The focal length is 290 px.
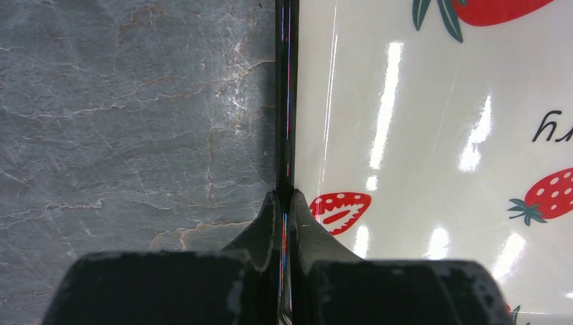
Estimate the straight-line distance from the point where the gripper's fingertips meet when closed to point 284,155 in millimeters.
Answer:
23

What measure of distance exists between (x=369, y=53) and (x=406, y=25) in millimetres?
18

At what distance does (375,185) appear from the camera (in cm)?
15.9

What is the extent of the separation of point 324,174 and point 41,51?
0.465 feet

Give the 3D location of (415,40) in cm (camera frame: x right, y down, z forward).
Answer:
(5.2, -5.2, 12.3)

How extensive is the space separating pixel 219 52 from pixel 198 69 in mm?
13

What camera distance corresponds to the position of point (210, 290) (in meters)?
0.031

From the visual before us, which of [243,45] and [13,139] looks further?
[13,139]

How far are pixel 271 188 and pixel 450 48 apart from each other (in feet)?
0.353

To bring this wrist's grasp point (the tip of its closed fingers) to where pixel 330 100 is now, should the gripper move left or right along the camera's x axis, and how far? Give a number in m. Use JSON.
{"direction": "right", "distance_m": 0.020}

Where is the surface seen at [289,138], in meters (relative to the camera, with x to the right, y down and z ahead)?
(-0.001, -0.013, 0.145)

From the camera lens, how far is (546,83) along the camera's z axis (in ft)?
0.426

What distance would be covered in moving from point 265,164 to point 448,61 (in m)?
0.098

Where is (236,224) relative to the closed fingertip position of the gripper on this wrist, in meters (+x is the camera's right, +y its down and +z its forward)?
(-0.031, 0.018, 0.026)

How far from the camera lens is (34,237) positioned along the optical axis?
183 millimetres

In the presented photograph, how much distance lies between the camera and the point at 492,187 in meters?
0.158

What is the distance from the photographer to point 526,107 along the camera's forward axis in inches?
5.33

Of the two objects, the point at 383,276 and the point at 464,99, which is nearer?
the point at 383,276

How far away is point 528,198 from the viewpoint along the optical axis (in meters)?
0.160

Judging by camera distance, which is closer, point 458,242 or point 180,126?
point 180,126

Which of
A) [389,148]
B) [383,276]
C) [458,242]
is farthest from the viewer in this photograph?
[458,242]

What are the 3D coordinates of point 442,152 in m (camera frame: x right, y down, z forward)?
(0.077, -0.006, 0.148)

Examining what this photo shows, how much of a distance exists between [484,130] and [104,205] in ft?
0.687

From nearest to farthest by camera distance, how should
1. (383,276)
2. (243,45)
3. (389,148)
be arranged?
(383,276)
(243,45)
(389,148)

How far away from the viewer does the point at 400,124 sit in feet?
0.464

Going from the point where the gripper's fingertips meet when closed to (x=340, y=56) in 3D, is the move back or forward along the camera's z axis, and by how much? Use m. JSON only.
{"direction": "back", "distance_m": 0.023}

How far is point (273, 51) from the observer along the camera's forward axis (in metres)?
0.126
